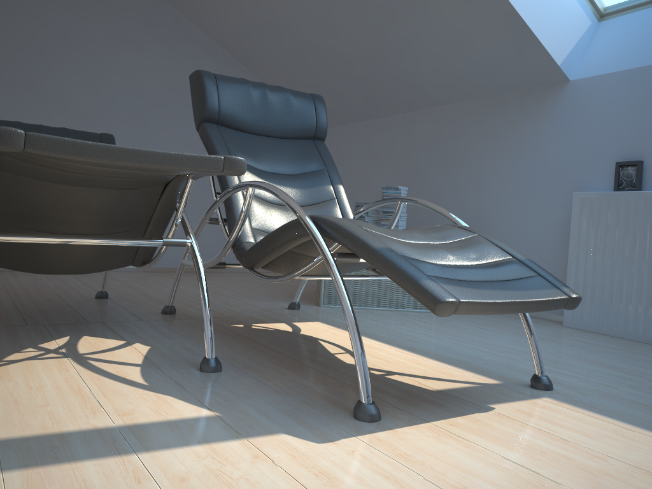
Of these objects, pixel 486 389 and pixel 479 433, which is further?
pixel 486 389

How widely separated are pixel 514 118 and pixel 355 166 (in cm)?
183

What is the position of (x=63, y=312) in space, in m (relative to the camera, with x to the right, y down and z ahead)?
(-1.31, 0.34, 2.81)

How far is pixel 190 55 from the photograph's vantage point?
201 inches

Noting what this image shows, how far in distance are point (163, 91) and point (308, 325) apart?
307 centimetres

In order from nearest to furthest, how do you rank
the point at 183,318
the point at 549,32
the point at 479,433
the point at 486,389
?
the point at 479,433, the point at 486,389, the point at 183,318, the point at 549,32

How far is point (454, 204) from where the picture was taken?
4.29 metres

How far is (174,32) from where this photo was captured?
16.5 feet

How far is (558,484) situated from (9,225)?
188 cm

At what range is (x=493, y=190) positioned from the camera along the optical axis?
3979 millimetres

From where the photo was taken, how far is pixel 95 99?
470 centimetres

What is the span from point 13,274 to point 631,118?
4.33m

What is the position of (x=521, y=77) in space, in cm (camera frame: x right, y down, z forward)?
(128, -109, 369)

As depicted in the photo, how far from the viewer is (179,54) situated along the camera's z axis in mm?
5061

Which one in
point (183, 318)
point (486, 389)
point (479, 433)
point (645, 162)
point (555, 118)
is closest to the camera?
point (479, 433)

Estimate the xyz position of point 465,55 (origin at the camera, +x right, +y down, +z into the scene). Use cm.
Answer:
(93, -126, 376)

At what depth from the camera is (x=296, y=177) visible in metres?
2.84

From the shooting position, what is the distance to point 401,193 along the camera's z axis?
12.1 feet

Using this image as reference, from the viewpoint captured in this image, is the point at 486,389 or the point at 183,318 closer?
the point at 486,389

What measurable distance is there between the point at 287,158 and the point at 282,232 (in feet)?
3.15

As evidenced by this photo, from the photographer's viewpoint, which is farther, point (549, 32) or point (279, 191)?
point (549, 32)

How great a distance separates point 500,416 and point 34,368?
4.75 ft

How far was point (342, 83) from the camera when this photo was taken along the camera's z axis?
15.9 ft
